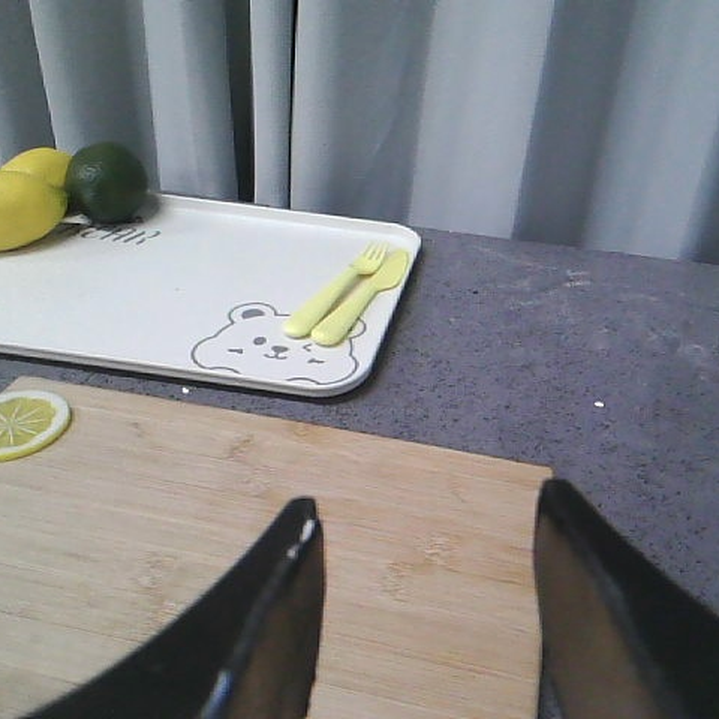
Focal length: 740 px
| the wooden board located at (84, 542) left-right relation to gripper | left |
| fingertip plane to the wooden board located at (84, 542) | 19 cm |
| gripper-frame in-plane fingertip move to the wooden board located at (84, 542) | 16 cm to the left and 14 cm down |
